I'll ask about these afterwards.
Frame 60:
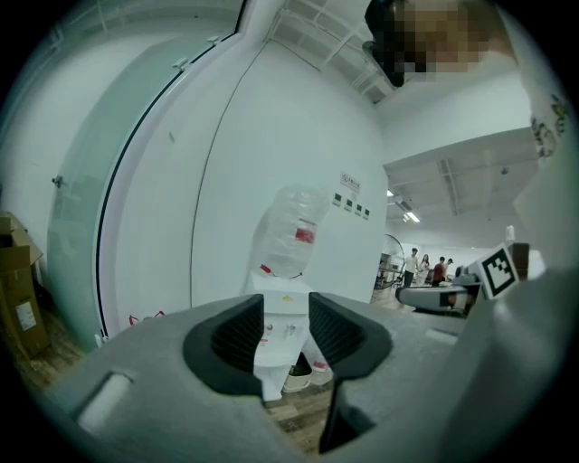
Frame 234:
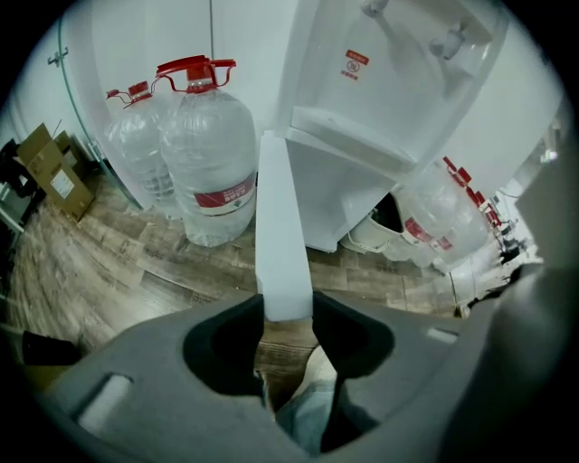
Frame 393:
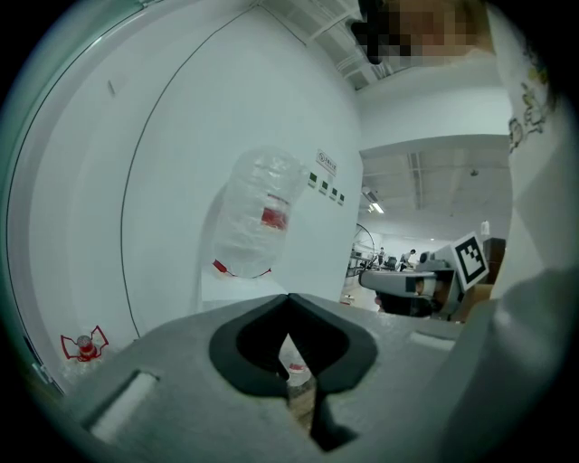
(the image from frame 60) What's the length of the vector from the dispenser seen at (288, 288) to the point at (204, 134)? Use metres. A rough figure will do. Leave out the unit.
0.96
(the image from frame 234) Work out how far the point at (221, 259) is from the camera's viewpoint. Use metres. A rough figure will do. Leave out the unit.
0.47
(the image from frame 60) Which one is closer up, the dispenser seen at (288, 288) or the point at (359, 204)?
dispenser seen at (288, 288)
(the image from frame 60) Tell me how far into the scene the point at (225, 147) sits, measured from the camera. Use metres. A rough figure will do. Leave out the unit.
0.69
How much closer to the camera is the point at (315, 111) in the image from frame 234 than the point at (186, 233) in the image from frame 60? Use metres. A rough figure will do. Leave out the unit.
0.44
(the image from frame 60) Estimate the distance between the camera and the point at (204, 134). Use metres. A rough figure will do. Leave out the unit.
0.63
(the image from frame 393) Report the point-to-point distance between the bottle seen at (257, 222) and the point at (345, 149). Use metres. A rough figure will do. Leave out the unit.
1.25
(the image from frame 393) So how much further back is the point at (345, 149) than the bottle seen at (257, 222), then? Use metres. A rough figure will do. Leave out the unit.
0.77
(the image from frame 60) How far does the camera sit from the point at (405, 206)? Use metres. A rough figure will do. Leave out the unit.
3.64
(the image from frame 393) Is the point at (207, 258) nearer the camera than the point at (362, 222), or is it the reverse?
point at (207, 258)
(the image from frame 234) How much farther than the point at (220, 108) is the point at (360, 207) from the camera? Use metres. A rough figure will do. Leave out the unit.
0.17
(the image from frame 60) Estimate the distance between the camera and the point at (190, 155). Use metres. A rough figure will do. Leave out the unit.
0.61
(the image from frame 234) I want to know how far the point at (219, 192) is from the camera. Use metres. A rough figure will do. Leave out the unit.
0.32
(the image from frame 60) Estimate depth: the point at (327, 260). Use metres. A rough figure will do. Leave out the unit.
1.01
